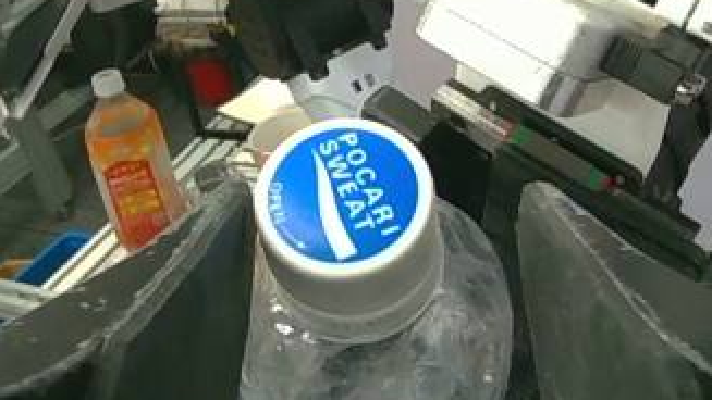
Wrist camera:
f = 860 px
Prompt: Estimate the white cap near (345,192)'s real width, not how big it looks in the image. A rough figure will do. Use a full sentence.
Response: To fit around the white cap near (345,192), the fingers should spread 0.03 meters.

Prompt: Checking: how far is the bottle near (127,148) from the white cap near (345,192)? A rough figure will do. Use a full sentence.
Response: The distance of the bottle near (127,148) from the white cap near (345,192) is about 0.79 meters.

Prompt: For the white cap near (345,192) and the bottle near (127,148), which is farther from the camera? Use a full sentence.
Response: Measured from the camera, the farther of the white cap near (345,192) and the bottle near (127,148) is the bottle.

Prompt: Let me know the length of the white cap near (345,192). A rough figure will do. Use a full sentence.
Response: From one end to the other, the white cap near (345,192) is roughly 0.04 meters.

